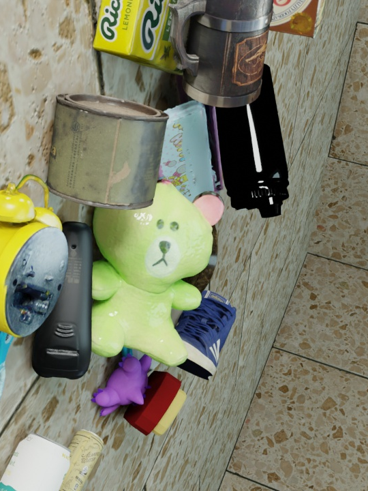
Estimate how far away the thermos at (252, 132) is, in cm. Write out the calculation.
Edges: (264, 65), (287, 199)
Physical span parallel to the image plane ≈ 18.2 cm
Apparent span = √((287 - 264)² + (199 - 65)²) = 136 px
Focal length ≈ 630 px
Distance from the camera = focal length · physical span / apparent span = 630 · 18.2 / 136 = 84.3 cm
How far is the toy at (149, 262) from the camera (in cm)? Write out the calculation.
Edges: (164, 180), (164, 364)
Physical span parallel to the image plane ≈ 19.4 cm
Apparent span = 364 - 180 = 184 px
Distance from the camera = focal length · physical span / apparent span = 630 · 19.4 / 184 = 66.4 cm
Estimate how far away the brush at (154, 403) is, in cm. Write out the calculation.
Edges: (175, 377), (138, 430)
Physical span parallel to the image plane ≈ 9.0 cm
Apparent span = √((175 - 138)² + (430 - 377)²) = 65 px
Distance from the camera = focal length · physical span / apparent span = 630 · 9.0 / 65 = 87.2 cm
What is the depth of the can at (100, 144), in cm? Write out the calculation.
Edges: (51, 143), (160, 161)
Physical span parallel to the image plane ≈ 8.9 cm
Apparent span = √((160 - 51)² + (161 - 143)²) = 110 px
Distance from the camera = focal length · physical span / apparent span = 630 · 8.9 / 110 = 51.0 cm
